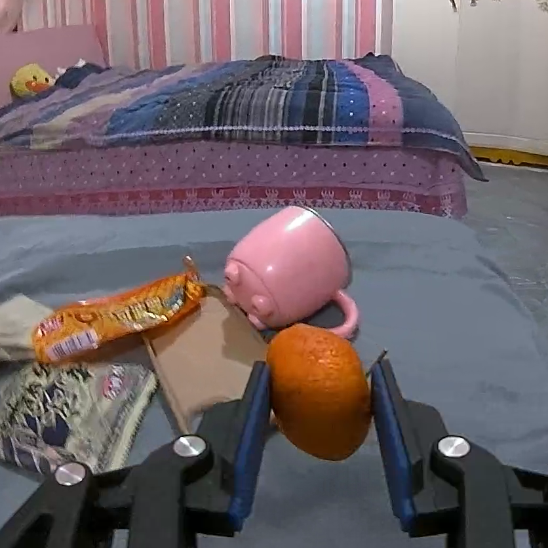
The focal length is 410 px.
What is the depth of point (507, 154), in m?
2.313
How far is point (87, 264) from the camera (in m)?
0.334
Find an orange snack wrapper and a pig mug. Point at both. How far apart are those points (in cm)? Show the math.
Orange snack wrapper: pixel (79, 328), depth ≈ 24.5 cm
Pig mug: pixel (290, 265), depth ≈ 26.8 cm
Offset across the image ≈ 15.5 cm
Depth offset = 26.8 − 24.5 = 2.3 cm
Straight-line distance = √(offset across the image² + depth offset²) = √(15.5² + 2.3²) = 15.7 cm
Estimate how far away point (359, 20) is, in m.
2.487
